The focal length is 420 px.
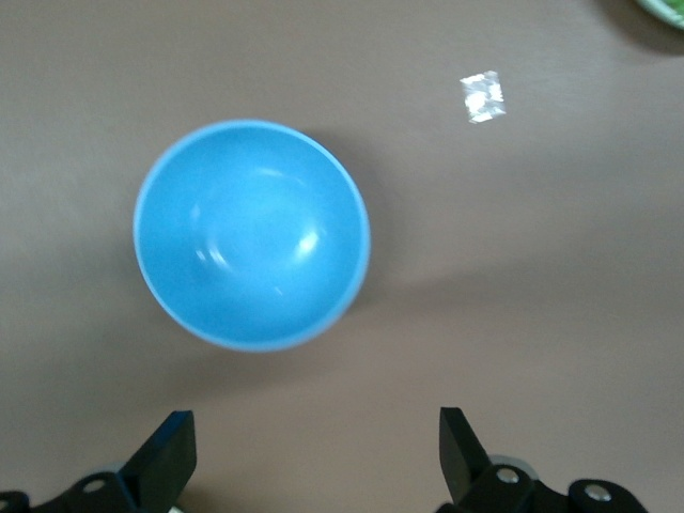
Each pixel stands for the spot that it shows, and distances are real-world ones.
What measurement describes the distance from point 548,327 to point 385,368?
0.13 metres

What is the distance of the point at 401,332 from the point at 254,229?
13.4cm

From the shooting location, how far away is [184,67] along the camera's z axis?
270mm

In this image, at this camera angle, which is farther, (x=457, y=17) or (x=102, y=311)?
(x=102, y=311)

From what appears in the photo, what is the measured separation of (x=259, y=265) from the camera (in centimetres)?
28.8

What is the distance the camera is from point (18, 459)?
12.44 inches

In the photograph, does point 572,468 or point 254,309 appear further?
point 572,468

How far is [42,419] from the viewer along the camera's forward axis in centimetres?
31.1

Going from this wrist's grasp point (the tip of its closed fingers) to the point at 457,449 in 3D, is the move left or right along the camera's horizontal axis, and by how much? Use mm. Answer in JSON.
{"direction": "right", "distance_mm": 44}

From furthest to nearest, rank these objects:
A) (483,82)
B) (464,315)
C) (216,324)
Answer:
1. (464,315)
2. (483,82)
3. (216,324)

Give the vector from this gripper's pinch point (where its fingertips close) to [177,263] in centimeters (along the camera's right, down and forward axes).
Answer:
(-9.5, -6.1, 9.5)

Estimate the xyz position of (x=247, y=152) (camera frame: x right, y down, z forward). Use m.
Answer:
(-0.060, -0.067, 0.254)

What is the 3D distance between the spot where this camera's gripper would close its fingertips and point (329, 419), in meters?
0.17

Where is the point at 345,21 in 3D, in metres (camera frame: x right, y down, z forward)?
(0.000, -0.158, 0.271)

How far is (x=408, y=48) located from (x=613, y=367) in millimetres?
294

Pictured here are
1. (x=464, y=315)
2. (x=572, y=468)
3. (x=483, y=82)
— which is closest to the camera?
(x=483, y=82)

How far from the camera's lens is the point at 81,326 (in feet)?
0.98

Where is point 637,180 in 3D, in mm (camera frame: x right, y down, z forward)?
(217, -60, 304)

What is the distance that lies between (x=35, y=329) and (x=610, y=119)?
44.1cm

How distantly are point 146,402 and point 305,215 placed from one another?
0.19 metres

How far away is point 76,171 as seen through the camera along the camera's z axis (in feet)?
0.91

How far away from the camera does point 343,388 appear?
32.2 cm

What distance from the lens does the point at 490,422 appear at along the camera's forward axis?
33.6cm

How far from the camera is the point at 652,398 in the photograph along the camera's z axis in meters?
0.34

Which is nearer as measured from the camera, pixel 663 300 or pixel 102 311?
pixel 102 311

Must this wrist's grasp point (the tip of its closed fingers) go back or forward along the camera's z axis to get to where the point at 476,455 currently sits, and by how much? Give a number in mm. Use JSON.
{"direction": "back", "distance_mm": 48}

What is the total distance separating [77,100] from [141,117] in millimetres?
41
